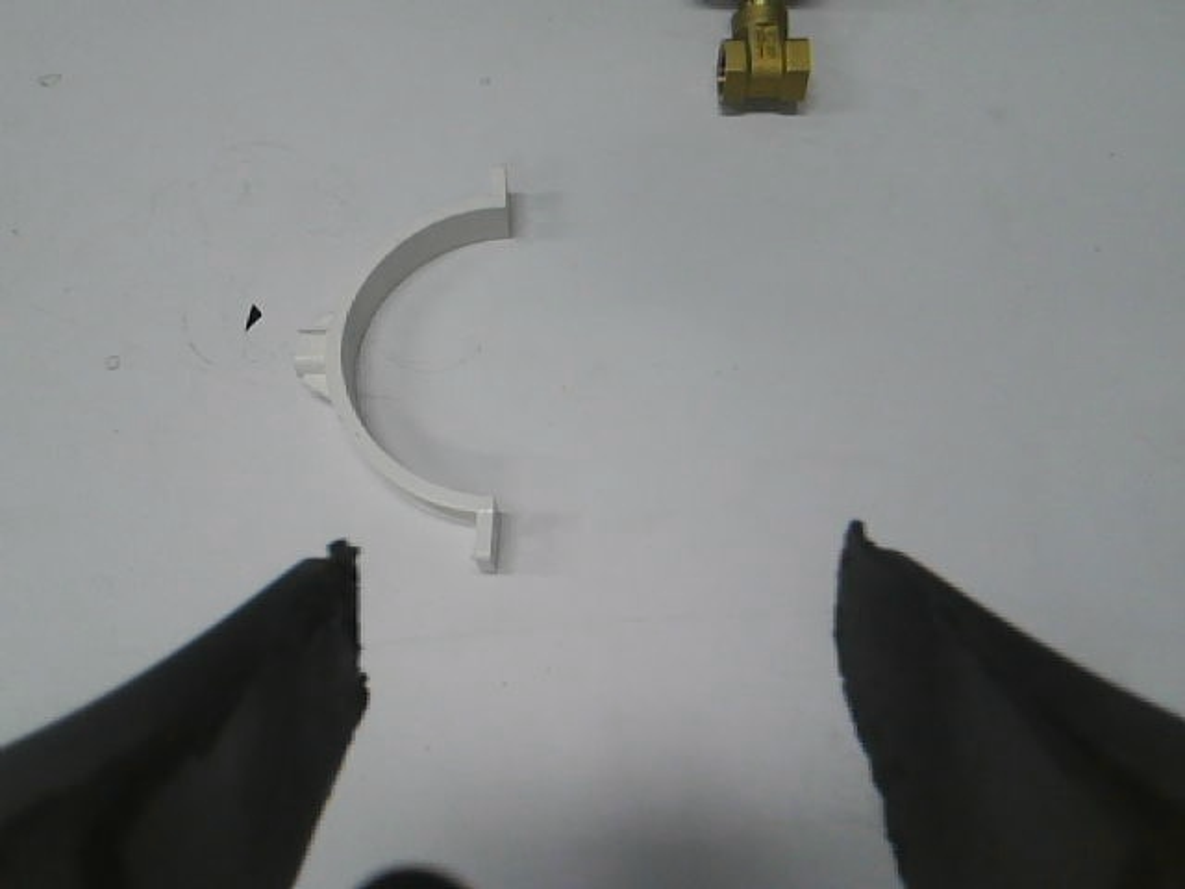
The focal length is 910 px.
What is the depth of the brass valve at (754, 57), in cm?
36.6
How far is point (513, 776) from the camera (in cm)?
27.9
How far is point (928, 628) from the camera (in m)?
0.099
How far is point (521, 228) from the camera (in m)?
0.358
